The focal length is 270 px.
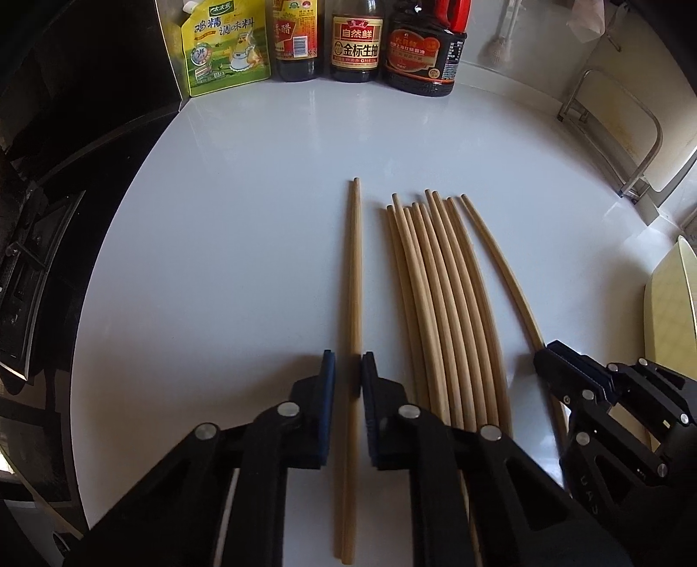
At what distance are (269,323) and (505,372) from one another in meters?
0.13

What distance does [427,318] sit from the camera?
0.439 feet

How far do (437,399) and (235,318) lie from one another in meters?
0.11

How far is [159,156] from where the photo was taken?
20.3 centimetres

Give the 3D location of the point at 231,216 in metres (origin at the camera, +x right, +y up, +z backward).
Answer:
(-0.081, 0.053, -0.167)

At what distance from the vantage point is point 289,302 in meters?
0.14

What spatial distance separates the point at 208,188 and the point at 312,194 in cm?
8.7

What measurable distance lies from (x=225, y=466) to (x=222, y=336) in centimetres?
8.3

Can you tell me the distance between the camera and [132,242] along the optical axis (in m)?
0.16

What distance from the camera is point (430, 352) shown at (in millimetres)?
127

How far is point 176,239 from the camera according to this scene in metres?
0.16

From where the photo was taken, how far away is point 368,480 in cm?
10.6

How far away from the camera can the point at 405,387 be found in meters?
0.13

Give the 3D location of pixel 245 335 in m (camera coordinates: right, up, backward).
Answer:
(-0.055, -0.023, -0.134)

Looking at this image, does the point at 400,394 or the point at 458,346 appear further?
the point at 458,346

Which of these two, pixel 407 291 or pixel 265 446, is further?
pixel 407 291

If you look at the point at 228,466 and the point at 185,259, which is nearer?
the point at 228,466
